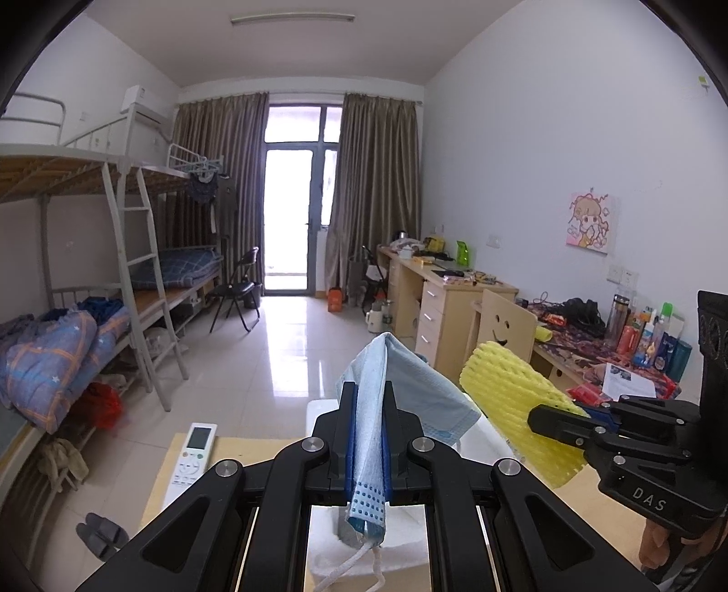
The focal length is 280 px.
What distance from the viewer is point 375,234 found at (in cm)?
337.8

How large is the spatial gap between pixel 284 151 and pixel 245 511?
3.810 meters

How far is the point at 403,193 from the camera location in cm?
325.9

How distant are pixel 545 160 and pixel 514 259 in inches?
28.24

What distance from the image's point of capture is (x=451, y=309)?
160.0 centimetres

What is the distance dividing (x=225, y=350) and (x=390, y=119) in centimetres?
323.8

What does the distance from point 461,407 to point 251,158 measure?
3638mm

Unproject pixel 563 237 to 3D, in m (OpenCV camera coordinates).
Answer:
(1.088, -0.437, 1.220)

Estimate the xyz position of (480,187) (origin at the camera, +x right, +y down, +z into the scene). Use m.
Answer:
(0.945, -1.070, 2.016)

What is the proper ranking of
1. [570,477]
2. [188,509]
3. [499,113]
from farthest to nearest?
1. [499,113]
2. [570,477]
3. [188,509]

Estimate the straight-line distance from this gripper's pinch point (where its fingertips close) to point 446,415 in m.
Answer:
0.054

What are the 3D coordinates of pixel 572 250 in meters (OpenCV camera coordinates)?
(1.095, -0.354, 1.164)

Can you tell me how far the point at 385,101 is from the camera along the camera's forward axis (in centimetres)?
281.5

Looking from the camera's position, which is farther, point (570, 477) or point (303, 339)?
point (303, 339)

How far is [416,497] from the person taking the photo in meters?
0.064

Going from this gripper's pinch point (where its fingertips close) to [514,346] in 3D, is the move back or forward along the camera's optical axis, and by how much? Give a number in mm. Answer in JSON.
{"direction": "forward", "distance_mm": 772}

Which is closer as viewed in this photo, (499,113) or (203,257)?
(499,113)

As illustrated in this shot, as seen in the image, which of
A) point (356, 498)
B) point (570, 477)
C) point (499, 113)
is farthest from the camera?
point (499, 113)

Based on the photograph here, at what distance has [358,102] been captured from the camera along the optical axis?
2772mm

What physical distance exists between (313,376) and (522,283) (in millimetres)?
1543

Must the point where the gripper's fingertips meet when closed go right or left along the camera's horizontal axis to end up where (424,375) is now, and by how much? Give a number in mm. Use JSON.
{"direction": "right", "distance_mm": 30}

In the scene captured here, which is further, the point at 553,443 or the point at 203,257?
the point at 203,257

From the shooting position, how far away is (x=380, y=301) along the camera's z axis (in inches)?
110.29

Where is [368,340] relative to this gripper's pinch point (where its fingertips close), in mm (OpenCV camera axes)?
(18, 177, 2391)

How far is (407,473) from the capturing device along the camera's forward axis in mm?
69

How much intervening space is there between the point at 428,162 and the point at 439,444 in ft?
11.684

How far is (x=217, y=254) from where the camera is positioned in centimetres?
292.5
